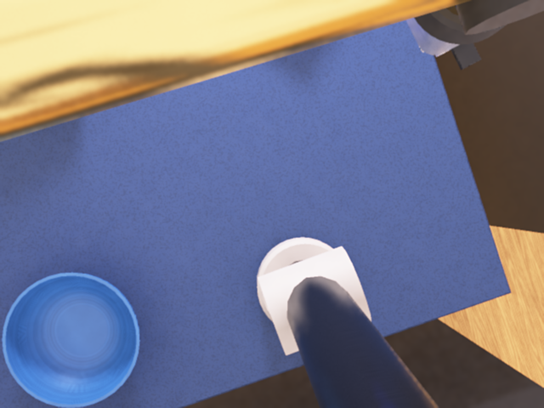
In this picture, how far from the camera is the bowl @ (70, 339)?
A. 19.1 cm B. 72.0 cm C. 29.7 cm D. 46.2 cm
B
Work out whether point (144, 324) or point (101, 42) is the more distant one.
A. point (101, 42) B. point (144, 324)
B
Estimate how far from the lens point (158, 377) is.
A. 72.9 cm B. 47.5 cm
A
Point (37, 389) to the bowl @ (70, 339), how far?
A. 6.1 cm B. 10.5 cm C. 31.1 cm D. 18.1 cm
A
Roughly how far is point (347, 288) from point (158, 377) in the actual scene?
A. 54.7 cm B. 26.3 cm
B
